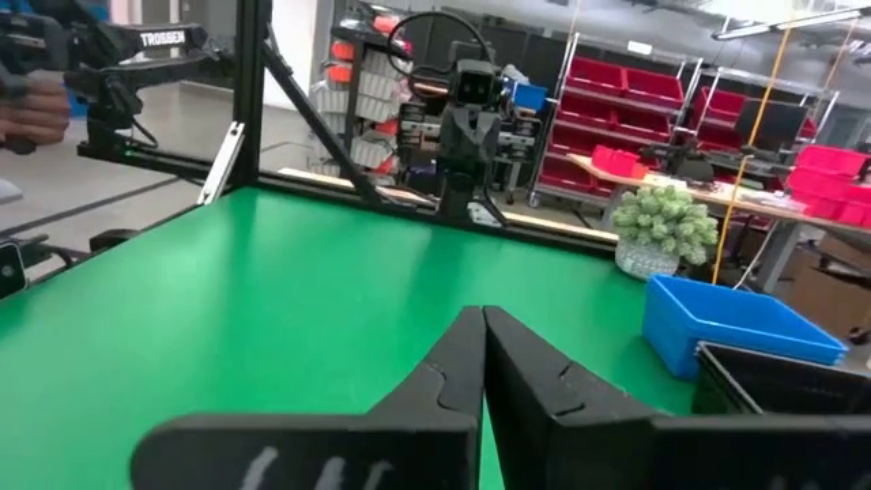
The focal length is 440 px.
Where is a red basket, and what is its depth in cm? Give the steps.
Position in the image: (651, 87)
Edges: (626, 82), (683, 95)
Apparent span = sqrt((683 - 626)^2 + (95 - 82)^2) = 58 px
Real span: about 52.2 cm
Distance = focal length * real span / apparent span = 440 * 52.2 / 58 = 396.0 cm
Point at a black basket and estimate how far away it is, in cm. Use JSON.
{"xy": [749, 376], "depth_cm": 37.6}
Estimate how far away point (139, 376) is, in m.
0.300
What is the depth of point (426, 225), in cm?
73.3
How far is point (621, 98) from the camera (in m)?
3.957
